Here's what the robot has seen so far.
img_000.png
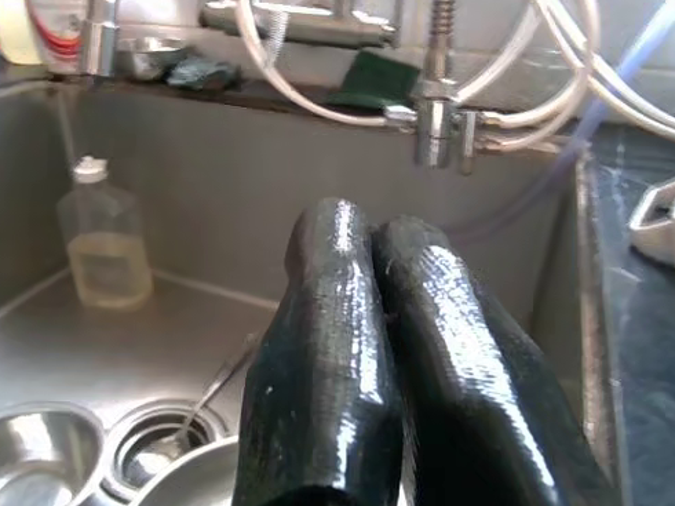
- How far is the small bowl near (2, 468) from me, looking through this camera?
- ~0.419 m
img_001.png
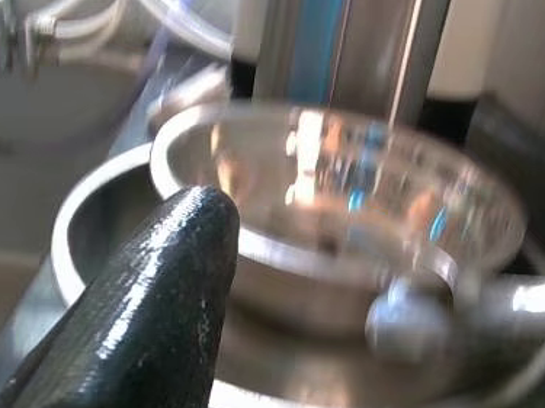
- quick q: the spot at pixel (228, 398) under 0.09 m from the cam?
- no
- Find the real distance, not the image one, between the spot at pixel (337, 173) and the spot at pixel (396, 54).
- ~0.106 m
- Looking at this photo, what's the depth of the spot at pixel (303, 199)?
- ~0.262 m
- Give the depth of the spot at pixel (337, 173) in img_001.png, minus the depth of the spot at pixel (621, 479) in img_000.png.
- 0.120 m
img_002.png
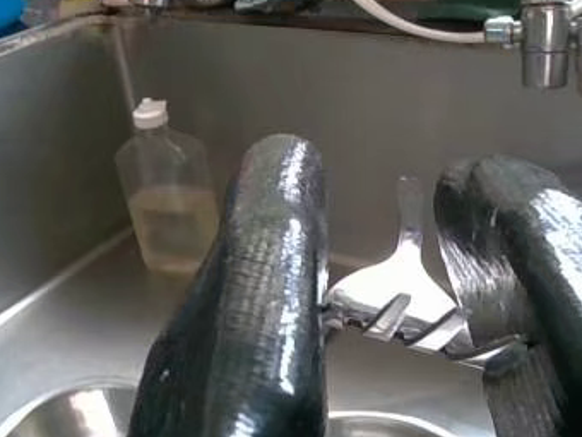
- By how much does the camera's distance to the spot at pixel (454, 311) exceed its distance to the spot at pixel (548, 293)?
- ~0.028 m
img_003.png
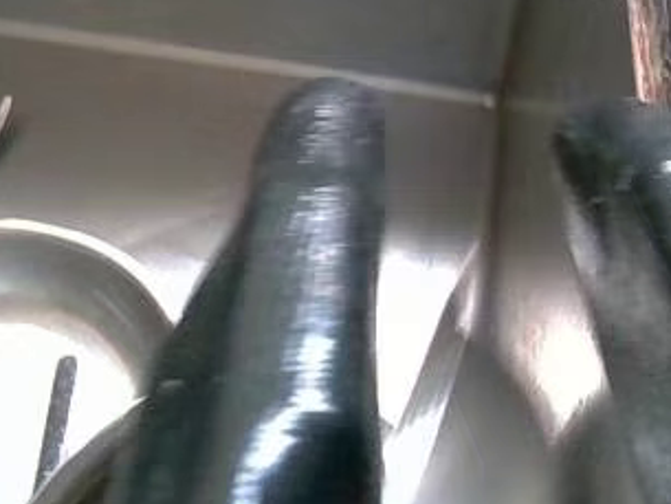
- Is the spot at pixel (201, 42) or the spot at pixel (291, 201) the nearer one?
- the spot at pixel (291, 201)
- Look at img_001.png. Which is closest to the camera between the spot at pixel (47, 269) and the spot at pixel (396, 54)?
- the spot at pixel (47, 269)
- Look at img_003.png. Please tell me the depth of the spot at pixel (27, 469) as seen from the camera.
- ~0.343 m
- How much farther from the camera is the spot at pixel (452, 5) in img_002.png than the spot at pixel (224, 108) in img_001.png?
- 0.237 m
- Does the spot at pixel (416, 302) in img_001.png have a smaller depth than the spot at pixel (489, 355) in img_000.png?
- no
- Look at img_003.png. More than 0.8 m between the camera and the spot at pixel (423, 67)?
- no
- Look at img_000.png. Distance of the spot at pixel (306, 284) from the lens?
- ~0.067 m
